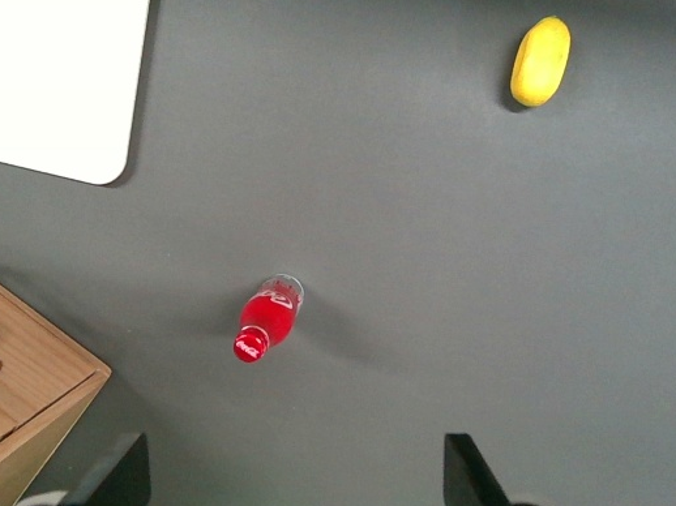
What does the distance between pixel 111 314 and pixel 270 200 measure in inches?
9.98

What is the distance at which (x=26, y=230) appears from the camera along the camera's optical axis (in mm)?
610

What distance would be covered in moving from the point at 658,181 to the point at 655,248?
0.077m

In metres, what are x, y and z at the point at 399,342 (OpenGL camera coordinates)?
(0.076, -0.111, -0.623)

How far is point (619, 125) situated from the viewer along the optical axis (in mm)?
575

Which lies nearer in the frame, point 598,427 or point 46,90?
point 46,90

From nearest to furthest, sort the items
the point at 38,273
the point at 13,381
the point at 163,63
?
the point at 13,381
the point at 163,63
the point at 38,273

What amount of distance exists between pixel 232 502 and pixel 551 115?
63.3 cm

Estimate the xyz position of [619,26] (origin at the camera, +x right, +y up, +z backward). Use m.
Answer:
(0.303, 0.245, -0.558)

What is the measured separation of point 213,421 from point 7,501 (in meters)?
0.254

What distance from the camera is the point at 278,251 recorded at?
1.992ft

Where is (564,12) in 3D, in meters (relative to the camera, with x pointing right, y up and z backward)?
(0.244, 0.260, -0.556)

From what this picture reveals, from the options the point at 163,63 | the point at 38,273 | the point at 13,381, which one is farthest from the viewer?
the point at 38,273

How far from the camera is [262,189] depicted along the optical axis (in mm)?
595

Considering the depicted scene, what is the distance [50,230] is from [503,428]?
0.622 meters

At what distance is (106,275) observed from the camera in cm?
61.8

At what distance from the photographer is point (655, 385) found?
0.625 m

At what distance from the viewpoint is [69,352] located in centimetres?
60.8

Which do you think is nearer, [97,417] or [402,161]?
[402,161]

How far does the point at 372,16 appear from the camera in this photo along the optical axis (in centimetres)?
56.0

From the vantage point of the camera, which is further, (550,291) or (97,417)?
(97,417)

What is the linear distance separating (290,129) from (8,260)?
39.3 cm

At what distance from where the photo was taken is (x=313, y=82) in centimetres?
57.3
